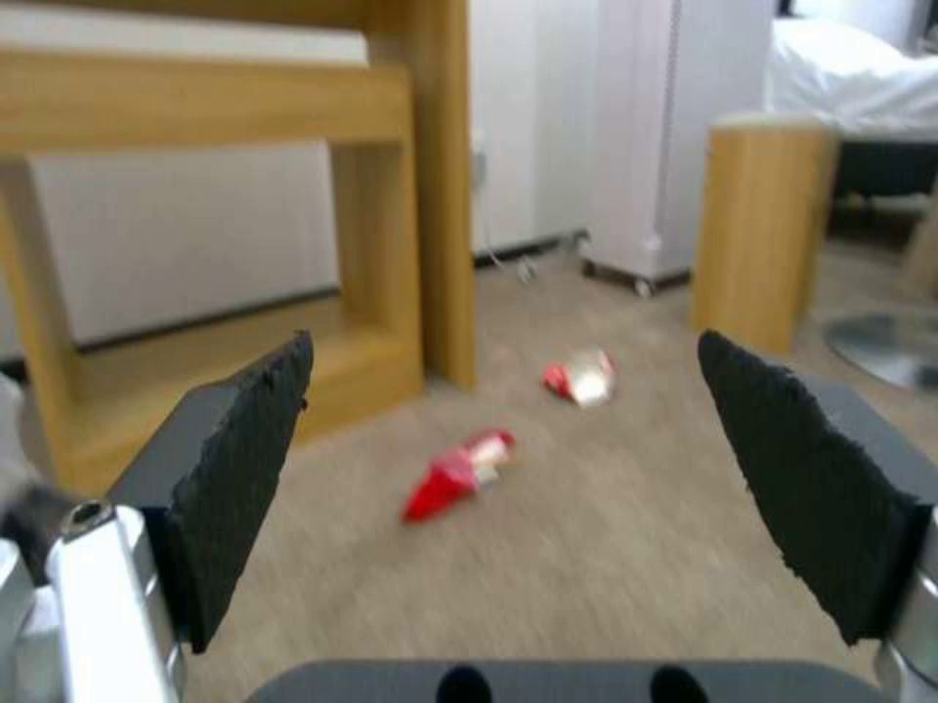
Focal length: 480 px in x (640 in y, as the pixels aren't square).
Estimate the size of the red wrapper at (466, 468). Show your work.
True size ≈ 22.4 cm
Edge pixels: (404, 507), (513, 439)
Size in pixels = √((513 - 404)² + (507 - 439)²) = 128 px
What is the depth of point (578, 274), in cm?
179.8
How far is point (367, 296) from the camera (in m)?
1.131
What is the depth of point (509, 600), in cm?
60.0
